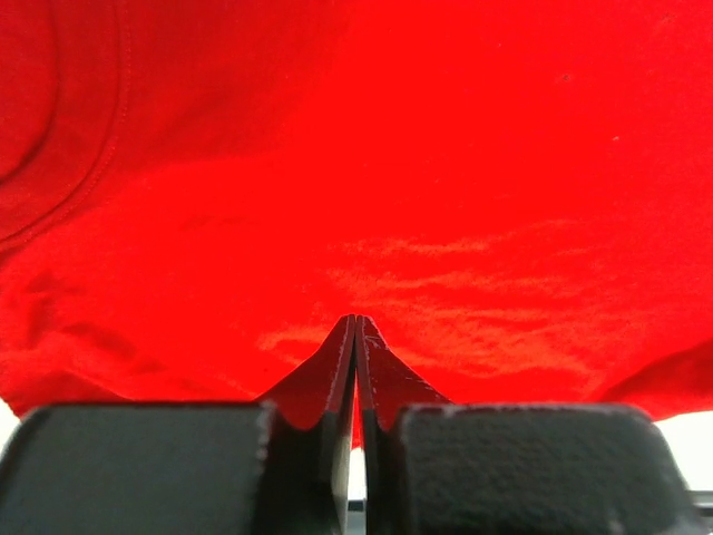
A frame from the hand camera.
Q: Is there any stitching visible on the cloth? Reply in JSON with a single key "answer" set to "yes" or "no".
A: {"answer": "yes"}
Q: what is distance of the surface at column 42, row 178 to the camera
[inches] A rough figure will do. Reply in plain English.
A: 6 inches.
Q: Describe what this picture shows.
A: A dark two-fingered gripper is held over a bright red piece of fabric, with curved seams at the upper left and a white surface showing at the lower edges.
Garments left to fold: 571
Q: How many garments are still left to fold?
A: There are 571 garments left to fold.
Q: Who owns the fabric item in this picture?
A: I can't tell from the photo who owns it.
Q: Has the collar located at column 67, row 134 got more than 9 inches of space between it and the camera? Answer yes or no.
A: no
